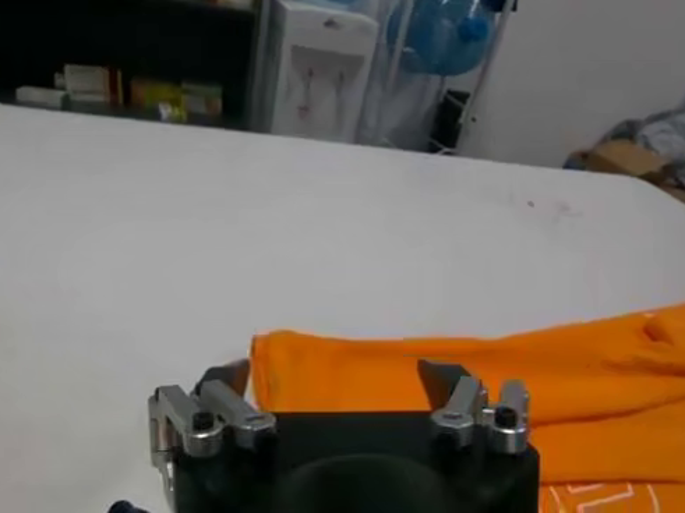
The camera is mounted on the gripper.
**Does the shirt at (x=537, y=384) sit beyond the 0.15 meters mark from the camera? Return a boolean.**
True

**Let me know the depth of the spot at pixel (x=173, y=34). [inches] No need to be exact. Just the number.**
62

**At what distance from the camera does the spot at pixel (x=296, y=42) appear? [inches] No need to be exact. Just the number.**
54

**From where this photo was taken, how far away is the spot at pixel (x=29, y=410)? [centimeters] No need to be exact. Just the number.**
23

